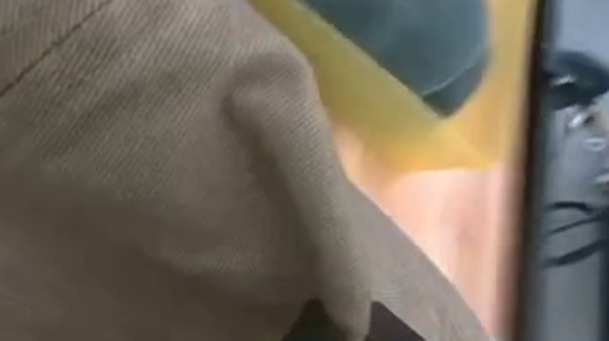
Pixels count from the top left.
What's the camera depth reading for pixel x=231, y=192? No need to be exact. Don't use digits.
eleven centimetres
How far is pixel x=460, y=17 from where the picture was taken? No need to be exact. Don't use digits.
thirty-seven centimetres
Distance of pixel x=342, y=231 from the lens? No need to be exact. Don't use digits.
ten centimetres
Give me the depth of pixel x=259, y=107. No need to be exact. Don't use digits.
eleven centimetres
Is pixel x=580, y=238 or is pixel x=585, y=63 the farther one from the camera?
pixel x=580, y=238
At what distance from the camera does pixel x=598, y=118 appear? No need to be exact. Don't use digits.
two hundred fifty-five centimetres
